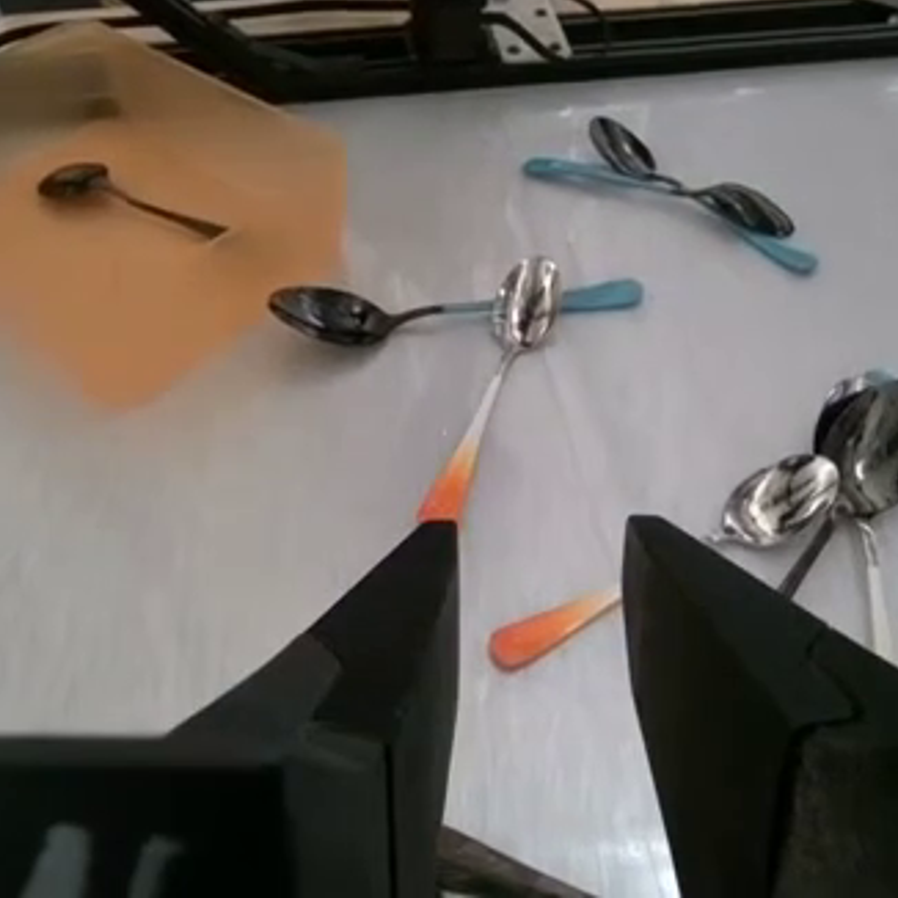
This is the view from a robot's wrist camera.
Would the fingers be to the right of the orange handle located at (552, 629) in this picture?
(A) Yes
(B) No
B
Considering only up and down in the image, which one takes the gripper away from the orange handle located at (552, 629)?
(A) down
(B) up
B
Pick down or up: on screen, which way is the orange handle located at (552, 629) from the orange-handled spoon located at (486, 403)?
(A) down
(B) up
A
